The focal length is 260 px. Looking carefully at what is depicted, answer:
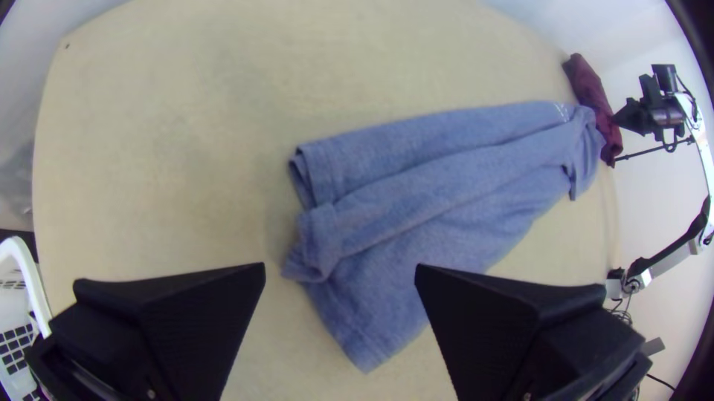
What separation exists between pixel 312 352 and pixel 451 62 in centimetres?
31.5

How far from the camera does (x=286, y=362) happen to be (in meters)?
0.157

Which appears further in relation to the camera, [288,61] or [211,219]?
[288,61]

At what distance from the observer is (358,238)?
0.167 meters

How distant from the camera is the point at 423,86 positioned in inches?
8.65

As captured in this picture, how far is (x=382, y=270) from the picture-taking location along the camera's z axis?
0.165 metres

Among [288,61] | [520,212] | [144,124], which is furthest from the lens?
[520,212]

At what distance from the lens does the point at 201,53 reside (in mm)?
163

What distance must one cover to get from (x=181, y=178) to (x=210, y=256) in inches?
2.26

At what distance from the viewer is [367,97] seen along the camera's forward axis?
0.653ft

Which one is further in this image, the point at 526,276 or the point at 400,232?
the point at 526,276

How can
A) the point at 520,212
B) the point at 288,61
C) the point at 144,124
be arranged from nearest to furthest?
1. the point at 144,124
2. the point at 288,61
3. the point at 520,212

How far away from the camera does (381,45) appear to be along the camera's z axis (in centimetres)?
21.2

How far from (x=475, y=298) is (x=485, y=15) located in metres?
0.477

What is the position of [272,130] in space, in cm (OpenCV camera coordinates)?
(-4.7, -5.4, 17.4)

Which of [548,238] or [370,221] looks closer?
[370,221]

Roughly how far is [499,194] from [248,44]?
0.268 m

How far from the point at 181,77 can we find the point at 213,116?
0.050 meters

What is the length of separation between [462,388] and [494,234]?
187 millimetres

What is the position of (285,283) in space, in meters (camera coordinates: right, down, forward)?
(-0.036, 0.052, 0.165)

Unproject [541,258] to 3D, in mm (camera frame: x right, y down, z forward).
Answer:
(263, 68, 251)

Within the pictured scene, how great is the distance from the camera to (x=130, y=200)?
0.138 metres

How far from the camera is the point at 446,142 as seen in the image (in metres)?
0.204
